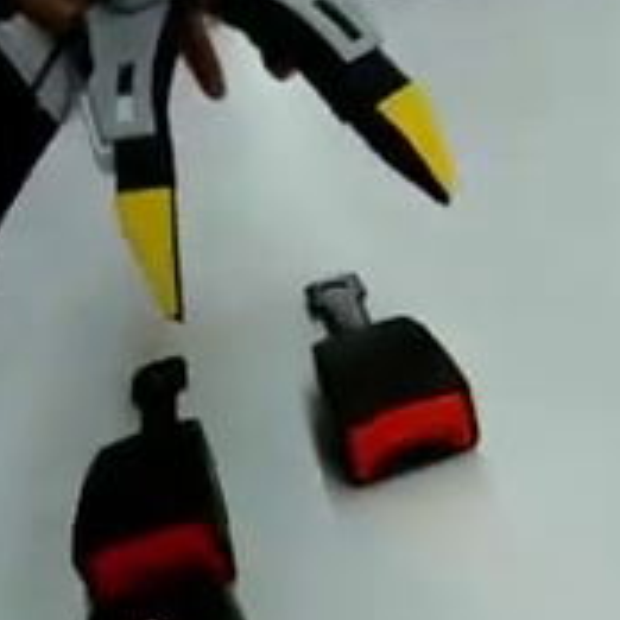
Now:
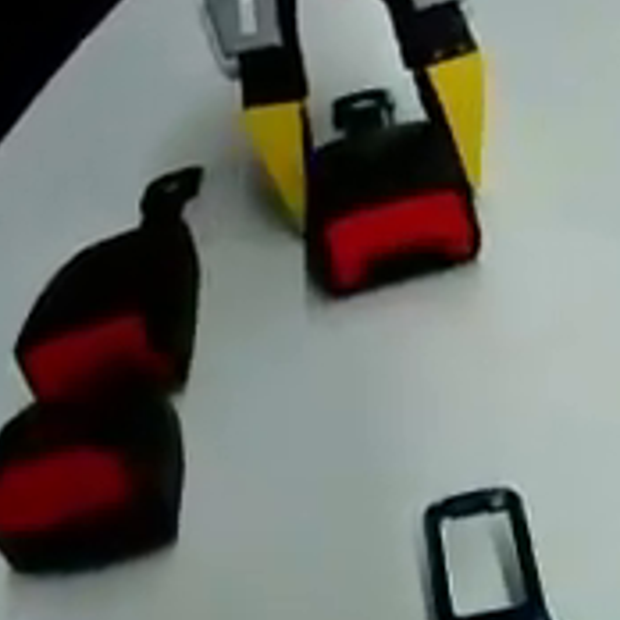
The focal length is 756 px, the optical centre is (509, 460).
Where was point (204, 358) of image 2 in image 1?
[245, 551]
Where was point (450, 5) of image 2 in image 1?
moved
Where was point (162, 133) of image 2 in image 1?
[126, 314]
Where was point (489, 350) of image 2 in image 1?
[508, 531]
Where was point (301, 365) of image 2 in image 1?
[341, 556]
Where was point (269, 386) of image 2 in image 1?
[317, 578]
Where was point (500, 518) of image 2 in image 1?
out of view
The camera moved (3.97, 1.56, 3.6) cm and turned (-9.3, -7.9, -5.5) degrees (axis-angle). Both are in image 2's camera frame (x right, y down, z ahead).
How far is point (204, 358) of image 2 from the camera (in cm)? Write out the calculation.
Same point in image 1: (245, 551)
Lens distortion: too large to triangulate
Estimated depth ≈ 22.5 cm
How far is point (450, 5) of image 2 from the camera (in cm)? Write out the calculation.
Same point in image 1: it moved, so can't triangulate
Estimated depth ≈ 23.5 cm
